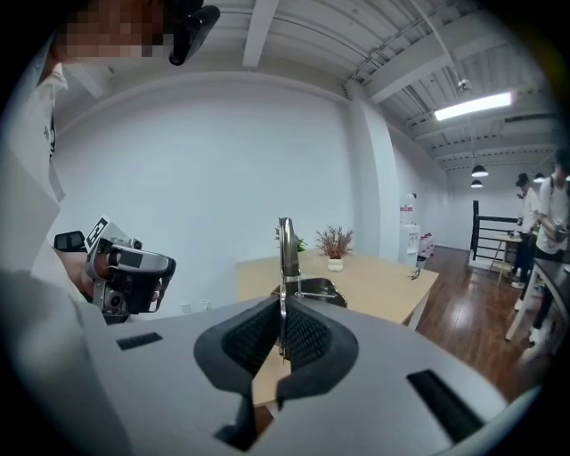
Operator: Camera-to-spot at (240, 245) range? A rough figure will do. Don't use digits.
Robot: One hundred eight centimetres.
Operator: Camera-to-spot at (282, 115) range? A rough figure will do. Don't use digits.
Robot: One hundred nine centimetres.
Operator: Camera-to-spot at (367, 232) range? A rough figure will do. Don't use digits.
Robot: One hundred forty-four centimetres.
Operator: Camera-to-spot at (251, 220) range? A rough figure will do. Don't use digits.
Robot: One hundred ten centimetres.
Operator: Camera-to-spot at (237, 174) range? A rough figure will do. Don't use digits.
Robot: One hundred three centimetres.
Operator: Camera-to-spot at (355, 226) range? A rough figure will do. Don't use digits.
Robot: One hundred forty-seven centimetres.
